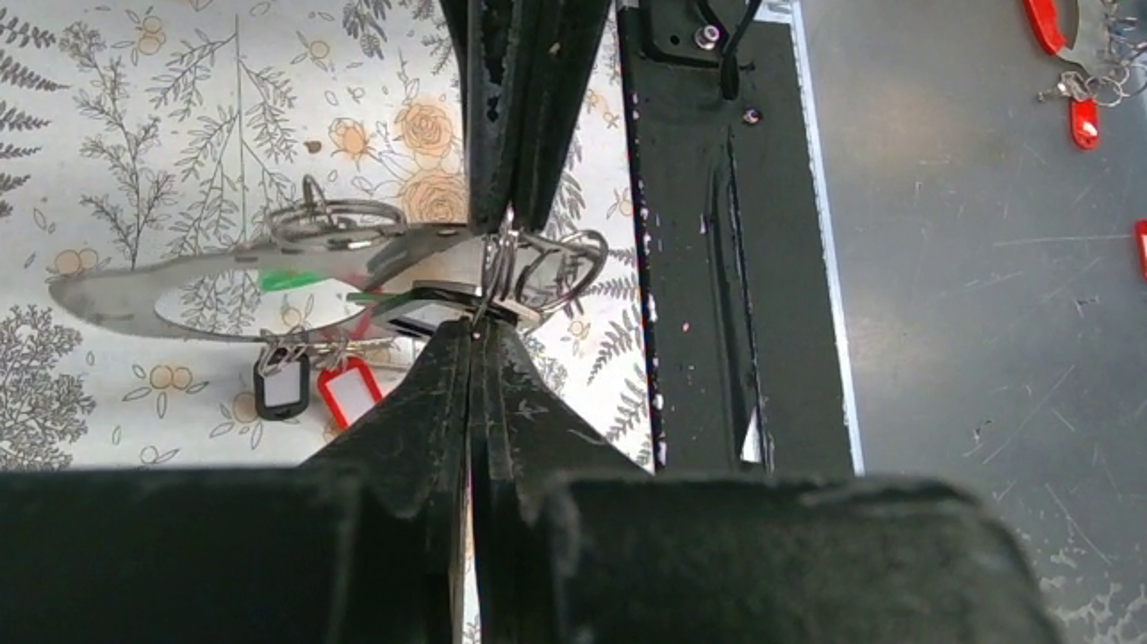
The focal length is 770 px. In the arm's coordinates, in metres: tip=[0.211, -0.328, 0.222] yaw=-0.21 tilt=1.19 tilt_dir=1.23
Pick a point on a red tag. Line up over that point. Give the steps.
Red tag: pixel (348, 388)
Where the gripper would land: (334, 417)
Error right in the picture ≈ 0.005 m
Error up in the picture ≈ 0.012 m
Picture right, in the arm's axes = (cos(yaw), sin(yaw)) = (cos(-0.21), sin(-0.21)) = (0.978, -0.208)
Picture up, in the arm's axes = (-sin(yaw), cos(yaw)) = (0.208, 0.978)
Move = error right × picture right + error up × picture up = 0.005 × (0.978, -0.208) + 0.012 × (0.208, 0.978) = (0.007, 0.011) m
Goal = tip + move = (0.211, -0.328) + (0.007, 0.011) = (0.218, -0.317) m
Distance to move = √(0.007² + 0.011²) = 0.013 m
Already lined up (within 0.02 m)? 0.013 < 0.02, so yes
